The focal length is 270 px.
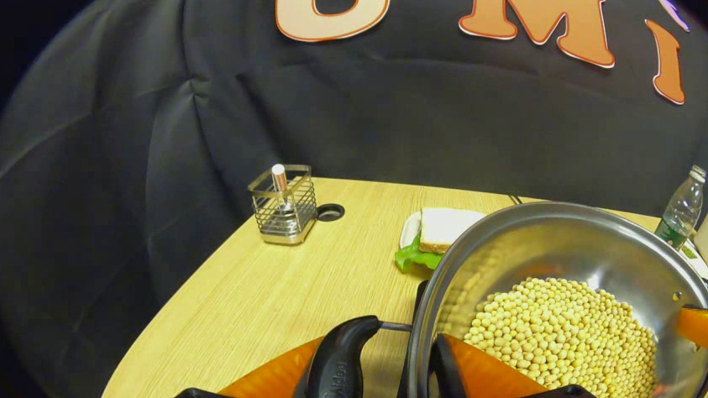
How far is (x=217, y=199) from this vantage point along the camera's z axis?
656 mm

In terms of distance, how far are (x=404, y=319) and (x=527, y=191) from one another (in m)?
0.478

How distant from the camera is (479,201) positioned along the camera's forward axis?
492mm

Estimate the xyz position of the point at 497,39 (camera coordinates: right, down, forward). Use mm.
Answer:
(262, -358, 373)

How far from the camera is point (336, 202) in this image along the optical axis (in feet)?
1.724

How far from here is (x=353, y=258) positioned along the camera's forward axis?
1.229ft

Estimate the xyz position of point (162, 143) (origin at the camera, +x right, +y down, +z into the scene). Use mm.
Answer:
(-454, -159, 503)

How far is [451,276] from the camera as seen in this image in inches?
5.81

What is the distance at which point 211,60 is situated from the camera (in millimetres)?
512

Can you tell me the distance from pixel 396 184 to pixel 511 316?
1.440 feet

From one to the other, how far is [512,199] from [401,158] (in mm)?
270

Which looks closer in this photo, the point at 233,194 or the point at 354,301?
the point at 354,301

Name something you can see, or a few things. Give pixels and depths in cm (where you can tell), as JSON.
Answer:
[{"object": "plate", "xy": [410, 233], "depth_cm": 40.4}, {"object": "wire holder", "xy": [283, 206]}, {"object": "black handle", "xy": [339, 390], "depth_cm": 8.0}, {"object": "steel pot", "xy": [562, 248], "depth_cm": 19.1}]

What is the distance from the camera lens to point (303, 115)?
599mm

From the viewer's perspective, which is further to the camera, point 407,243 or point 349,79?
point 349,79

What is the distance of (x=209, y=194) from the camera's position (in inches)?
25.04

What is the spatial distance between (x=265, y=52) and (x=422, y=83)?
1.213 ft
